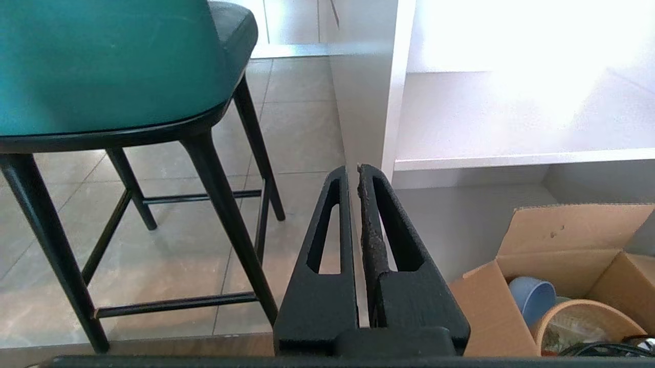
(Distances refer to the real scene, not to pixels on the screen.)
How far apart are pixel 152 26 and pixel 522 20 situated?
25.78 inches

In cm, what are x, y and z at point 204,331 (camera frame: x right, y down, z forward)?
(-28.3, 33.1, 74.2)

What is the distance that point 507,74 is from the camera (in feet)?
2.17

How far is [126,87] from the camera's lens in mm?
344

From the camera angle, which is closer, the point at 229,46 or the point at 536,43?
the point at 229,46

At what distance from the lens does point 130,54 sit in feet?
1.05

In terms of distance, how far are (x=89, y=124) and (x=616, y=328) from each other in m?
0.83

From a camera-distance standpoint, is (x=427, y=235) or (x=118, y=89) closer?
(x=118, y=89)

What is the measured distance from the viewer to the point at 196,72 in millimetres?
373

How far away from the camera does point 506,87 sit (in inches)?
24.24

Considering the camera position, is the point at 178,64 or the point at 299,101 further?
the point at 299,101

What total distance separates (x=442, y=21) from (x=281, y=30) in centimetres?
153.5

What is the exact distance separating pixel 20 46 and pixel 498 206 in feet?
3.00

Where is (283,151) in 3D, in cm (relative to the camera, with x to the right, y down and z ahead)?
(-17.7, -13.8, 128.0)

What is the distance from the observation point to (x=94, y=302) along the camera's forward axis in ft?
2.63

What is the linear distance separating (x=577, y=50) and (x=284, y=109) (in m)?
1.13

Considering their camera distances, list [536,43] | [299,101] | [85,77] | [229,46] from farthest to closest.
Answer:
[299,101]
[536,43]
[229,46]
[85,77]

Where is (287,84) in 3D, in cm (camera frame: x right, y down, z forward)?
(-22.5, -54.6, 175.7)

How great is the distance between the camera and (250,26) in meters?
0.56

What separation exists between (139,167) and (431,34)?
3.624ft

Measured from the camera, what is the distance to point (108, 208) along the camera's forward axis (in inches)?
41.60

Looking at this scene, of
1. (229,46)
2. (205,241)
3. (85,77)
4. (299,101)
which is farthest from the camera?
(299,101)

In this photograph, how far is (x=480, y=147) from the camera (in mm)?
468
